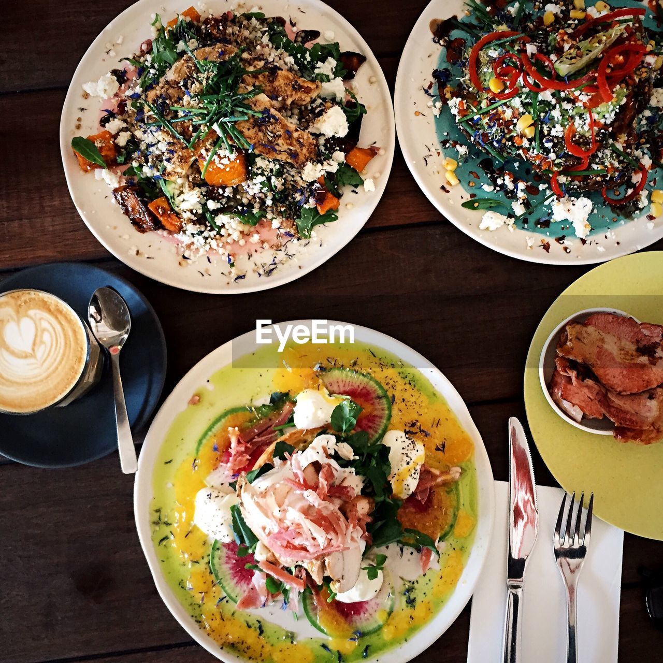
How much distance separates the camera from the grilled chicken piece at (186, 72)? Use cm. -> Approx. 54.8cm.
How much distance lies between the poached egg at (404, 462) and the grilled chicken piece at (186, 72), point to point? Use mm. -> Approx. 323mm.
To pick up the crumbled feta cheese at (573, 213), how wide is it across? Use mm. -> Approx. 24mm.
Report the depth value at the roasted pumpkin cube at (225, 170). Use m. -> Approx. 0.558m.
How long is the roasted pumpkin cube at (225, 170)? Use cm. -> Approx. 3.3cm.
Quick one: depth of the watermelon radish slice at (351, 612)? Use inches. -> Approx. 23.1in.
